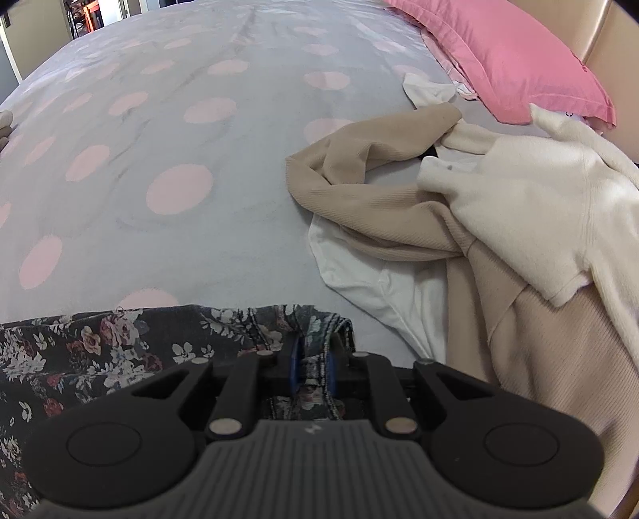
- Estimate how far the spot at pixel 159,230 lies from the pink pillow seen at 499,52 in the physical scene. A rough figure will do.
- Just about 0.66 m.
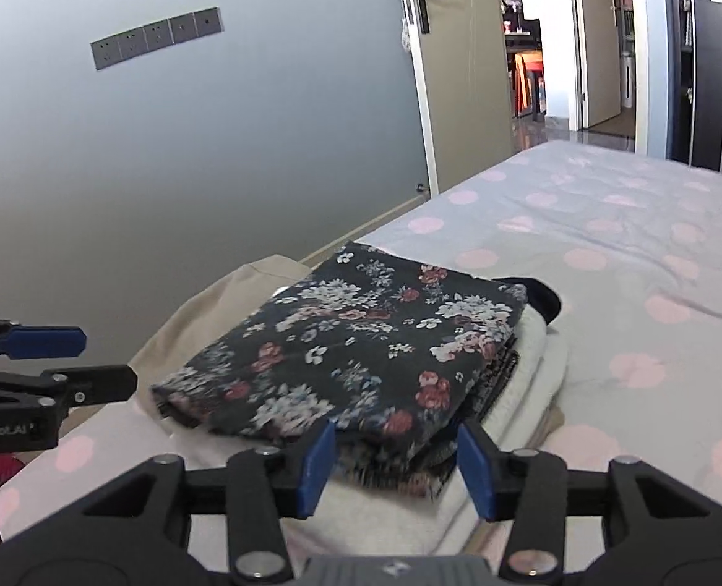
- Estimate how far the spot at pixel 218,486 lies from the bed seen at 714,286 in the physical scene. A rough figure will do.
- Just about 0.77 m.
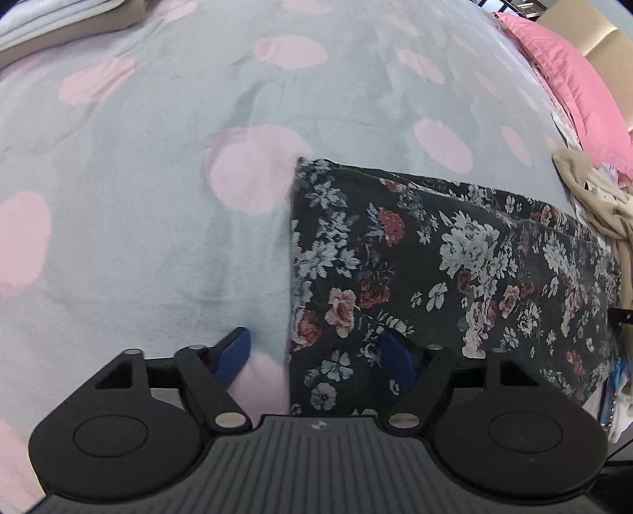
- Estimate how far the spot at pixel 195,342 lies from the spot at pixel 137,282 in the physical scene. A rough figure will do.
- Just about 0.05 m.
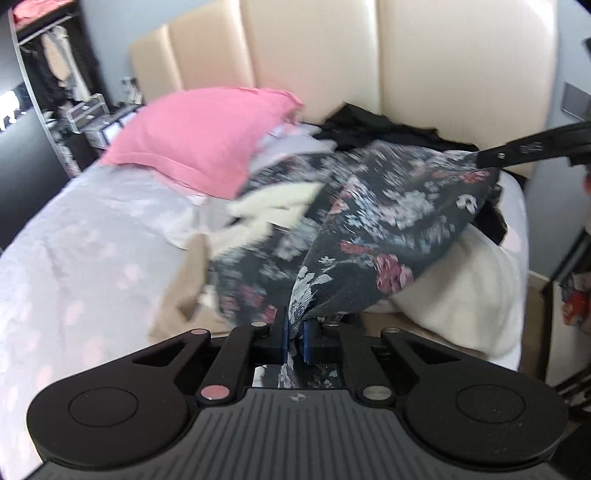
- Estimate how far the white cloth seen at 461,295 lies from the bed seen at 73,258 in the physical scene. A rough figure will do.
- Just about 0.84 m.
